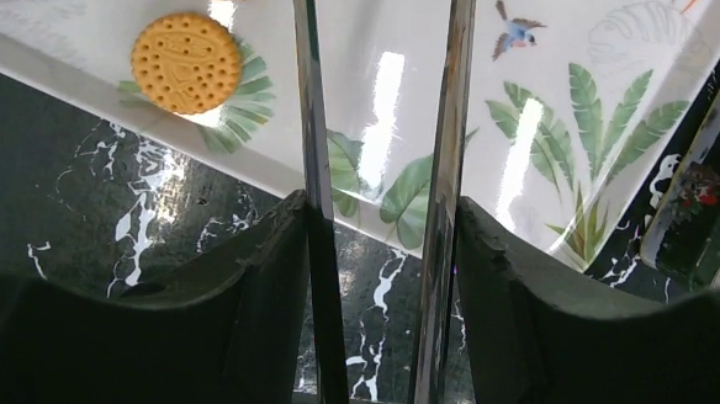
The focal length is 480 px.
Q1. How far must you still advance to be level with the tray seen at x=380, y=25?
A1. Roughly 11.9 cm.

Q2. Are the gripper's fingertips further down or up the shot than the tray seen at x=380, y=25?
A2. Down.

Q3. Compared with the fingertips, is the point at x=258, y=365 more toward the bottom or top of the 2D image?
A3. Bottom.

